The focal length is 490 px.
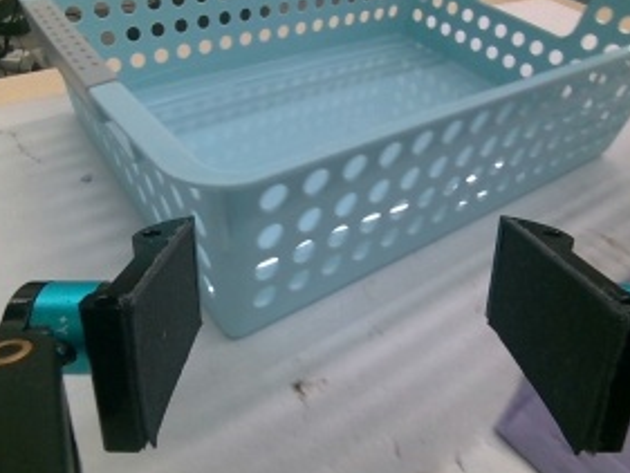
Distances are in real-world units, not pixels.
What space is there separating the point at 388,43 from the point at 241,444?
0.336 meters

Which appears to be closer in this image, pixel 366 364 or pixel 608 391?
pixel 608 391

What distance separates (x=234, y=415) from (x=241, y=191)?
0.080 m

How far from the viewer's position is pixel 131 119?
0.459 feet

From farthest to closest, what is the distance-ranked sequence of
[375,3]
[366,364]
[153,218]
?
[375,3] → [153,218] → [366,364]

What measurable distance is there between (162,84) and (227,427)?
0.759ft

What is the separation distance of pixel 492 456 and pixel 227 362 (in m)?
0.095

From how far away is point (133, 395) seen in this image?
0.073 m

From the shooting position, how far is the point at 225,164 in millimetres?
262

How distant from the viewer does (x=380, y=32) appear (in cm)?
39.0

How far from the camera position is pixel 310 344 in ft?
0.606

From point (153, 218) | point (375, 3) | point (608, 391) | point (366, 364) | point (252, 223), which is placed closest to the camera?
point (608, 391)

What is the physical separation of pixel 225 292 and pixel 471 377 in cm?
9.8

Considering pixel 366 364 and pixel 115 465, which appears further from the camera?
pixel 366 364

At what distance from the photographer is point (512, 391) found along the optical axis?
0.180 metres

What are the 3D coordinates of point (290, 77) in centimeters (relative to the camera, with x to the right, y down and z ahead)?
(-1.7, -11.0, 33.7)

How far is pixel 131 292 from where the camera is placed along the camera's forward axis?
0.238ft

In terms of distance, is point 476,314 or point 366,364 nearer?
point 366,364

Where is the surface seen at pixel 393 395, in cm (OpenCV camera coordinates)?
(2.8, 5.7, 17.3)

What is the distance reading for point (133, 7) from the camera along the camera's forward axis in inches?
10.98

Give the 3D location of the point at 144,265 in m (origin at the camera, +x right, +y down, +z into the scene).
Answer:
(-0.029, 0.005, 0.082)

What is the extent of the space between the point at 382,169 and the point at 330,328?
0.222ft

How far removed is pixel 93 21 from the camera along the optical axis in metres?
0.265
